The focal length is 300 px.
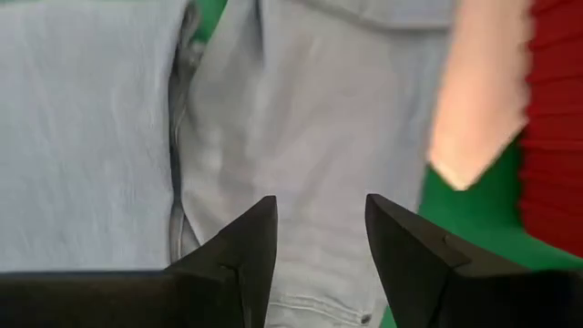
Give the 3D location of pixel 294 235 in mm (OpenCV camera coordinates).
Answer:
(3, 67, 282)

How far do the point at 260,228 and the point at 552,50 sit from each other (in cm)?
33.8

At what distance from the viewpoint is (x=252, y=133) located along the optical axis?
0.854 ft

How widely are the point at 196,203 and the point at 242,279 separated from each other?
21.5 cm

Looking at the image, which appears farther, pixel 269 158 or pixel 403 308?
pixel 269 158

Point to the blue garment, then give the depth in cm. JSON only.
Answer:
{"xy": [310, 118], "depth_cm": 26.7}

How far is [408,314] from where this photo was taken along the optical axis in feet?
0.246

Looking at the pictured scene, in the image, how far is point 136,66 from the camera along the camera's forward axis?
0.236 meters

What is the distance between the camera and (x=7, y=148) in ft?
0.768

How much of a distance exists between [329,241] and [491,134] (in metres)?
0.201

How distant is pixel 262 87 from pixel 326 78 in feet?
0.189

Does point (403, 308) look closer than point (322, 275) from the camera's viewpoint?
Yes

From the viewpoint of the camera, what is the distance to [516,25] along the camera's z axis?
286 mm

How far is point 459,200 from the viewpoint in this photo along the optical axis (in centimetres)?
30.9

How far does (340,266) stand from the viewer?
0.294 metres

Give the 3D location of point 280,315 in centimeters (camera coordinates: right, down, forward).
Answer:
(-1.1, 15.1, 29.3)

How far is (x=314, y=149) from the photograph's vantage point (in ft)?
0.897
